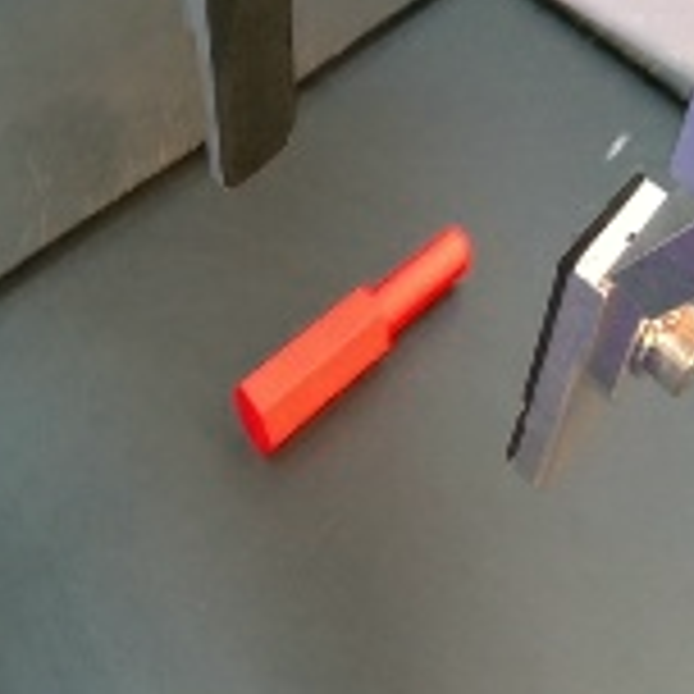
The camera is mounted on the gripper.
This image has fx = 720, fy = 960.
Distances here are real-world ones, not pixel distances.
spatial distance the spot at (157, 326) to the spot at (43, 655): 10.2 cm
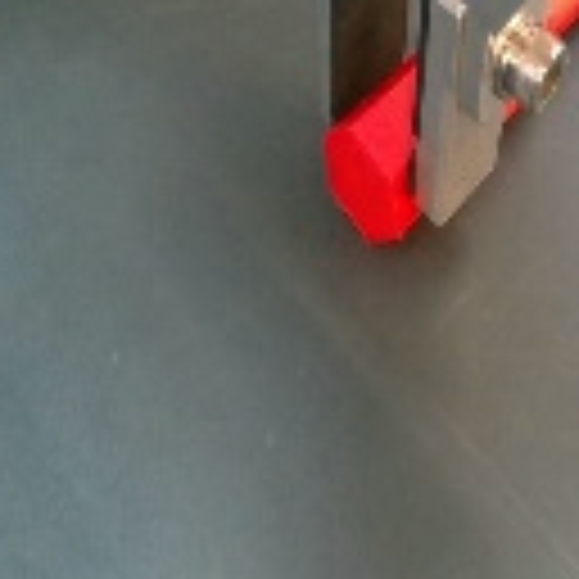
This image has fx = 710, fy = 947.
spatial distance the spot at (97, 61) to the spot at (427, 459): 11.0 cm
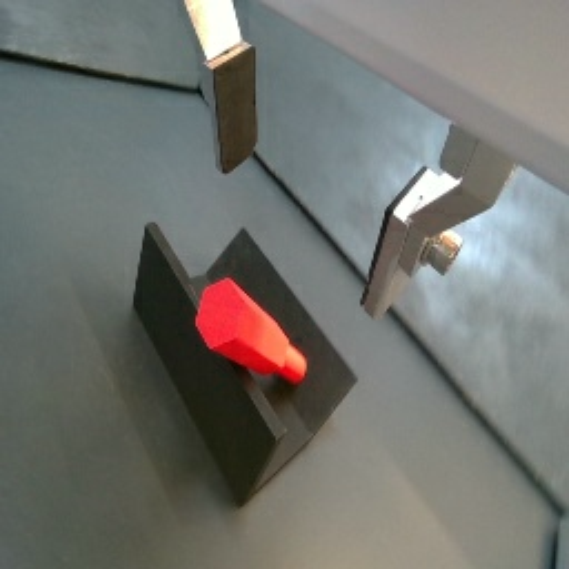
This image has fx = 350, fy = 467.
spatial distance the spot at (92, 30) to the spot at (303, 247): 30.6 cm
